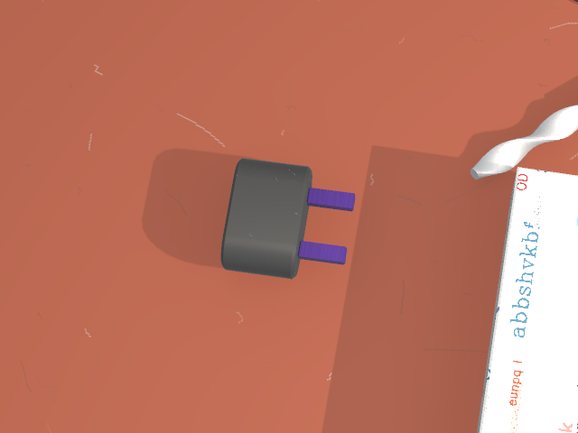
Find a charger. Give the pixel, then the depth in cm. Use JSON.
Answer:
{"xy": [275, 219], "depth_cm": 56.0}

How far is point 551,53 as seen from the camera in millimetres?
596

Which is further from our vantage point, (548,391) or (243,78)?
(243,78)

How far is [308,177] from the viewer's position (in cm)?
56.7

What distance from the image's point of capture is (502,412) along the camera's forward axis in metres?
0.517

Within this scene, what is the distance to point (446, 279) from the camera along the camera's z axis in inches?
22.49

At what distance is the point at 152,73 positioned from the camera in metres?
0.607

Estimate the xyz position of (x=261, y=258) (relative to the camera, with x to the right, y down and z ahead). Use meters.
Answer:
(-0.011, 0.016, 0.558)

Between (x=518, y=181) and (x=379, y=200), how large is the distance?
0.064 meters

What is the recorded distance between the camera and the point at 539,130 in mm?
579

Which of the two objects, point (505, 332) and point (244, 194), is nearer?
point (505, 332)

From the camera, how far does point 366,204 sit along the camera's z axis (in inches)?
22.95

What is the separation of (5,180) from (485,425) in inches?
8.70

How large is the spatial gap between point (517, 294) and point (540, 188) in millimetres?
41

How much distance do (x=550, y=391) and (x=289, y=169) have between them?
13.2 centimetres

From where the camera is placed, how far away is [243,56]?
0.606 metres

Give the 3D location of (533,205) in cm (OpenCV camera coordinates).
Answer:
(9.0, -0.4, 53.9)

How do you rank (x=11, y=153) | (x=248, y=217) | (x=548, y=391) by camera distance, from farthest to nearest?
(x=11, y=153) → (x=248, y=217) → (x=548, y=391)
